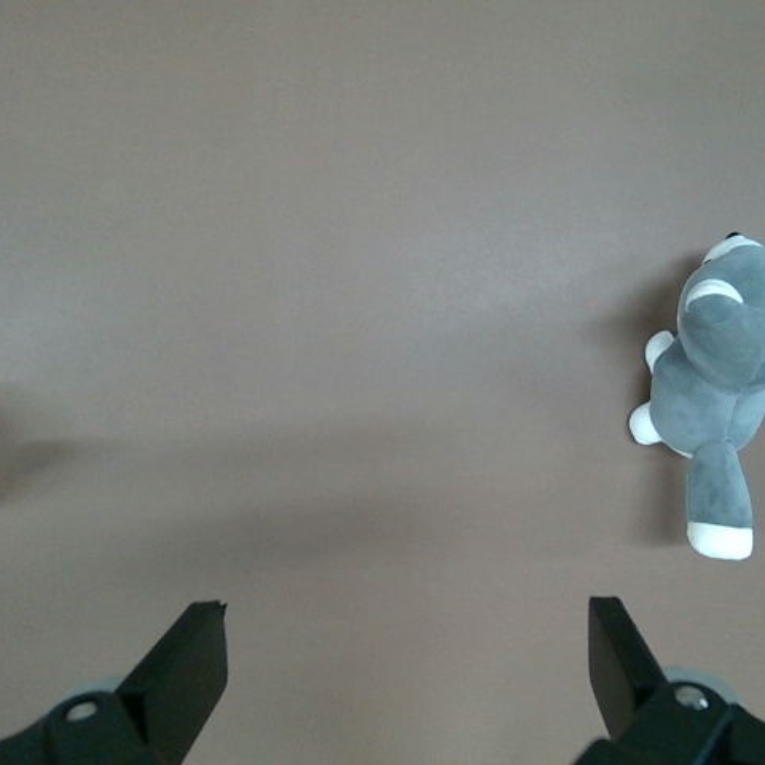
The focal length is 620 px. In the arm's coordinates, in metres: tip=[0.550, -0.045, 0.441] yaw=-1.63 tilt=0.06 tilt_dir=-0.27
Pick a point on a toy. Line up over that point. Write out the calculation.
Toy: at (757, 311)
Going straight down, the gripper lands at: (428, 420)
Offset right in the image ≈ 0.252 m
Offset up in the image ≈ 0.094 m
Image right, in the arm's axes = (cos(yaw), sin(yaw)) = (cos(-1.63), sin(-1.63)) = (-0.059, -0.998)
Image up, in the arm's axes = (-sin(yaw), cos(yaw)) = (0.998, -0.059)
Move = offset right · image right + offset up · image up = 0.252 · (-0.059, -0.998) + 0.094 · (0.998, -0.059) = (0.079, -0.257) m
Target = tip + move = (0.550, -0.045) + (0.079, -0.257) = (0.629, -0.302) m
Distance to move = √(0.079² + (-0.257)²) = 0.269 m
Lined up already (within 0.02 m)? 0.269 ≥ 0.02, so no
